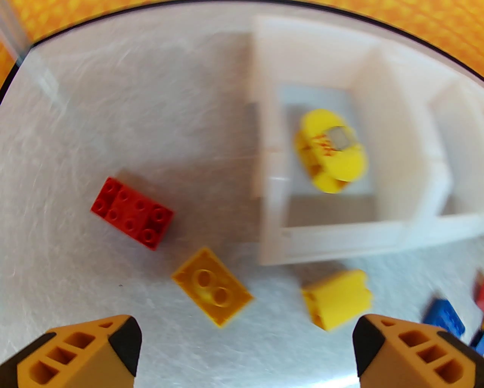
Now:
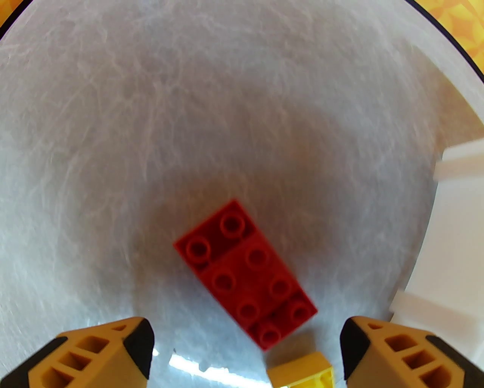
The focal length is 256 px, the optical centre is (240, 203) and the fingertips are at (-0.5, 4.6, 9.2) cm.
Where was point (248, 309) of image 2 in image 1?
[130, 224]
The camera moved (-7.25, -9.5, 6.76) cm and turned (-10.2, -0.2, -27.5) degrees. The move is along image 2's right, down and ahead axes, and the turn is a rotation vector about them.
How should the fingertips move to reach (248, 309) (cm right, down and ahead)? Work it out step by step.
In image 1: (130, 224)
Lens distortion: small
With the camera's turn undone = (130, 224) rotated by (10.2, 0.2, 27.5) degrees = (143, 126)
Disparity in y = 126 - 309 = -183 px
Pixels from centre = 126 - 203 = -77 px
Depth = (focal length * move down - pixels from centre * move ahead) / disparity = (256 * (-9.5) - (-77) * 6.76) / (-183) = (-2432 - (-520.52)) / (-183) = -1911.48 / (-183) = 10.4 cm
Right of the camera ≈ 0.4 cm
Down from the camera ≈ 4.6 cm
Offset = (right, down, depth) - fingertips = (0.4, 4.6, 10.4) - (-0.5, 4.6, 9.2) = (0.9, 0.0, 1.2) cm
Between the fingers? maybe
